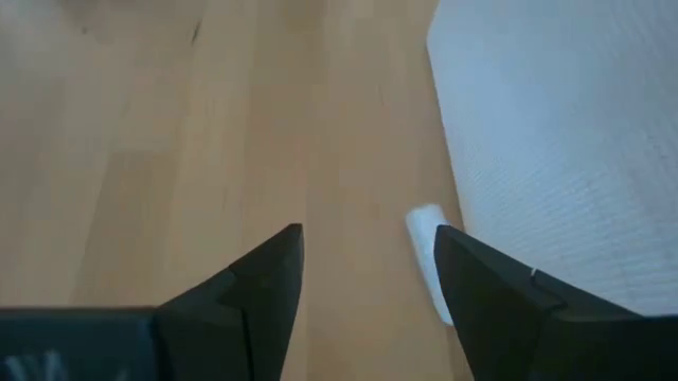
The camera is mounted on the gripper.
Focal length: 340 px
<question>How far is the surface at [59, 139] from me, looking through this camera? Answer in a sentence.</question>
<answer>The depth is 24.5 cm.</answer>
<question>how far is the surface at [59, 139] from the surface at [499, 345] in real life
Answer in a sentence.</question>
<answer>I'd say 30.1 cm.</answer>
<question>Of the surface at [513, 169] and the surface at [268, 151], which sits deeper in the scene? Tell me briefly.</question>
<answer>the surface at [268, 151]</answer>
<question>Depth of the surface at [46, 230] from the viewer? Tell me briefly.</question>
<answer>21.7 cm from the camera.</answer>
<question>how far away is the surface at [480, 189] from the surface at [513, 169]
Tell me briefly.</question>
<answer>Close to 3.9 cm.</answer>
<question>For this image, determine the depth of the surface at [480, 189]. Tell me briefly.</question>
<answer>Maybe 22.8 cm.</answer>
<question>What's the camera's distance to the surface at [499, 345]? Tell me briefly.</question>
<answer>Estimated at 7.3 cm.</answer>
